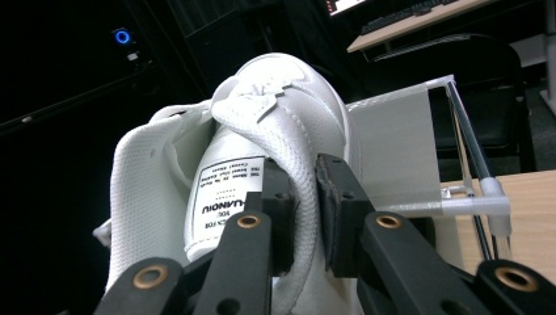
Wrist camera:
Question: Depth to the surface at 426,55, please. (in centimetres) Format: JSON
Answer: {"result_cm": 80.2}

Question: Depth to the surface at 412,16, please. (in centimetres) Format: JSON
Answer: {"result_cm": 148.5}

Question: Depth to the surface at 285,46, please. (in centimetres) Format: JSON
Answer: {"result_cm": 206.5}

